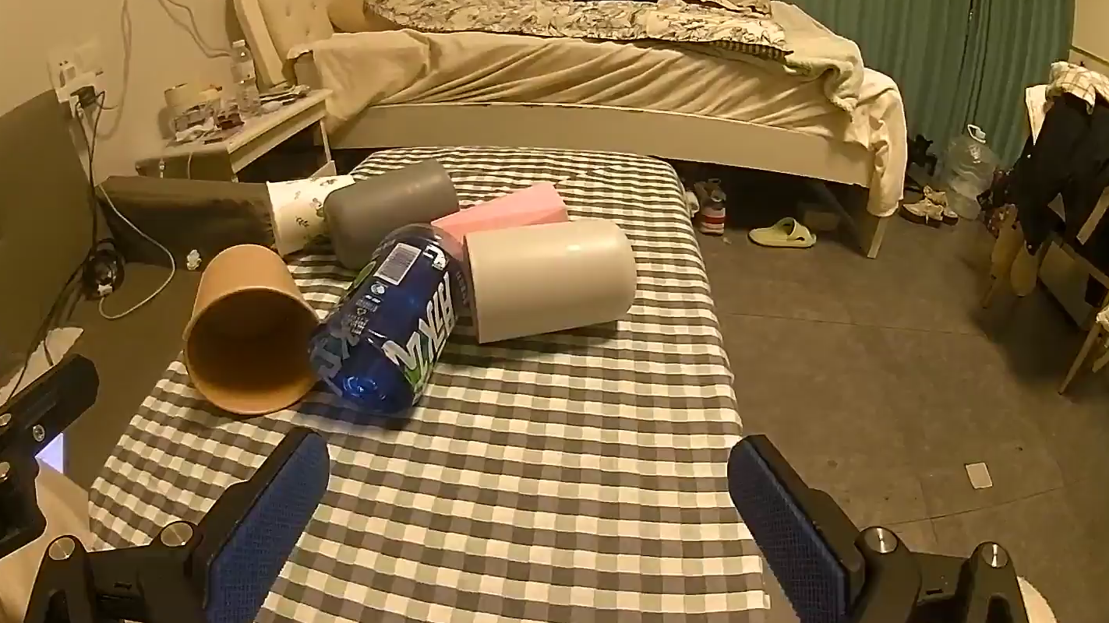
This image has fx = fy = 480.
If the gripper is at the image centre, which way, left or right, must it move in the image to get away from the brown cup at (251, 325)? Answer: right
Which half of the photo could you skip when looking for the brown cup, left or right? Answer: right
Does moving the blue plastic bottle at (376, 346) to the image centre require increasing its x-coordinate? Answer: yes
In a left-to-right scan of the image, is the blue plastic bottle at (376, 346) met before or after the midpoint? Answer: before
